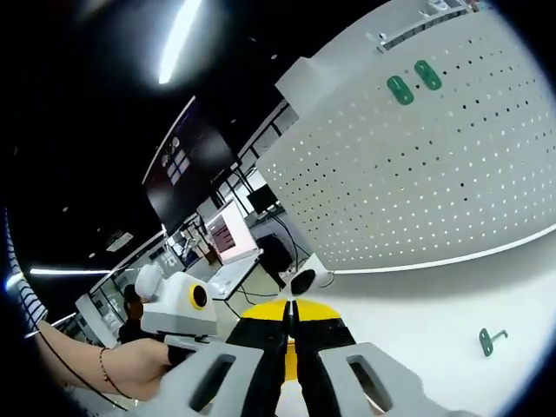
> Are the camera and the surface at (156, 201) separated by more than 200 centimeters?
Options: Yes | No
No
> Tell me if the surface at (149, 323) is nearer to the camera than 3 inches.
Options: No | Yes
No
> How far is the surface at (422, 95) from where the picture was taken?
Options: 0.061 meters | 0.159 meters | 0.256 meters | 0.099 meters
0.159 meters
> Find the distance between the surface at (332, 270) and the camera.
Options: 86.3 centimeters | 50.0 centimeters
50.0 centimeters
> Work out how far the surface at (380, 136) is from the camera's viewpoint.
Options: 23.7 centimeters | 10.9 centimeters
23.7 centimeters
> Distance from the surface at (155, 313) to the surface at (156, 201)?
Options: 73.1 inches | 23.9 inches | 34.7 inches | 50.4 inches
34.7 inches
